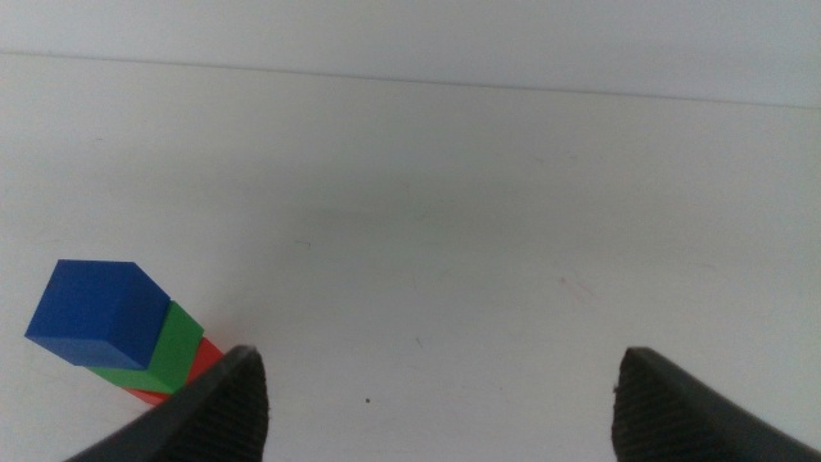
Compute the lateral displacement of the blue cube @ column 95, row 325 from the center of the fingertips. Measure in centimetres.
For the blue cube @ column 95, row 325: 18.5 cm left.
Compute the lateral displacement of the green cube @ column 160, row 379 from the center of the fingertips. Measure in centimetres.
For the green cube @ column 160, row 379: 16.9 cm left.
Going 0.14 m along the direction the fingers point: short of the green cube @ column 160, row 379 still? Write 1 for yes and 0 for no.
1
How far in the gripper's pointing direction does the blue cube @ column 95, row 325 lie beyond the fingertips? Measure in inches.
Close to 7.4 in.
